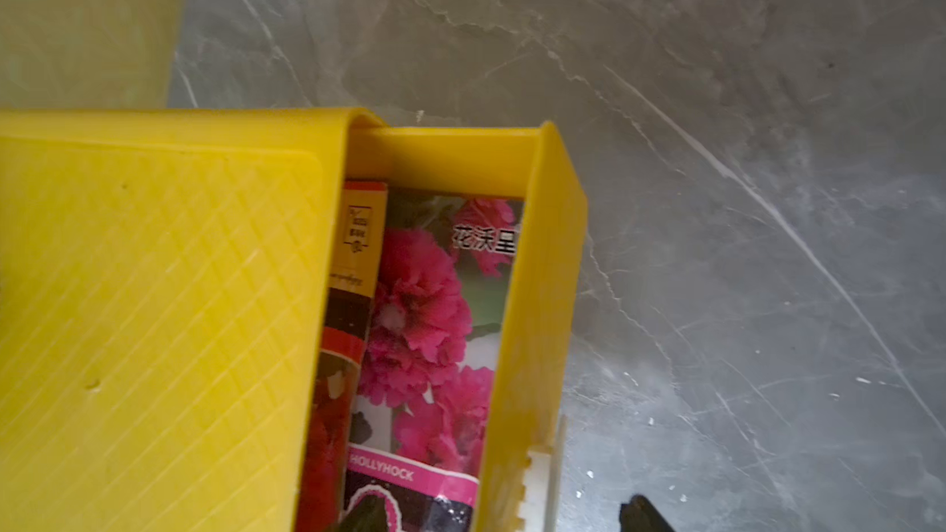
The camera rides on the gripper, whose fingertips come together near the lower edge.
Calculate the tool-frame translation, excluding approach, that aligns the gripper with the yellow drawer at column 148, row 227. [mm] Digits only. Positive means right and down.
[-118, -49]
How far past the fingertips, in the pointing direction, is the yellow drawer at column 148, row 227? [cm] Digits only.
6.3
